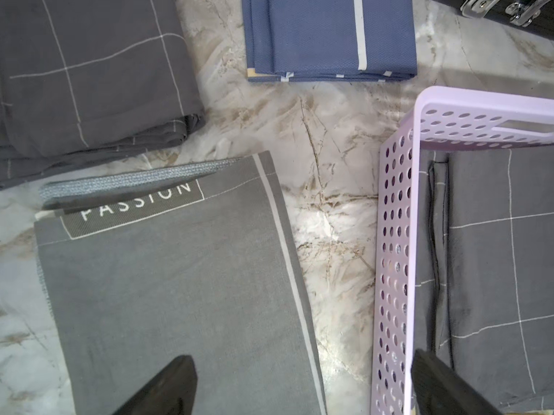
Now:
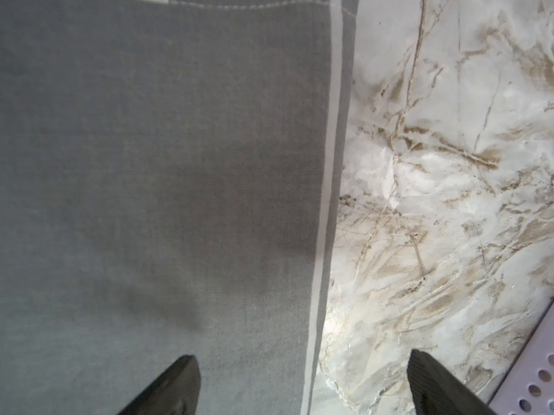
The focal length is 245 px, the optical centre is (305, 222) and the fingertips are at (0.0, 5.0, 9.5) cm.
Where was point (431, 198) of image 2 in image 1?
[358, 227]
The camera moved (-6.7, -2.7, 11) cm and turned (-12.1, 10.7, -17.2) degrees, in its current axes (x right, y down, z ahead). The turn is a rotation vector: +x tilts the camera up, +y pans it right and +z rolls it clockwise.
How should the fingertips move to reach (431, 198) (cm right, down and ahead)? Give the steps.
In image 1: (358, 227)
Lens distortion: small
Corrected for the turn = (358, 227) rotated by (12.1, -10.7, 17.2) degrees = (316, 184)
Parallax in x = 316 - 431 = -115 px
Pixels from centre = 316 - 305 = 11 px
Depth = (focal length × move right - pixels from centre × move ahead) / parallax = (245 × (-6.7) - 11 × 11) / (-115) = (-1641.5 - 121) / (-115) = -1762.5 / (-115) = 15.3 cm
Right of the camera = (x - centre x) × depth / focal length = (431 - 305) × 15.3 / 245 = 7.9 cm
Down from the camera = (y - centre y) × depth / focal length = (198 - 222) × 15.3 / 245 = -1.5 cm
Offset = (right, down, depth) - fingertips = (7.9, -1.5, 15.3) - (0.0, 5.0, 9.5) = (7.9, -6.5, 5.8) cm
Between the fingers? no
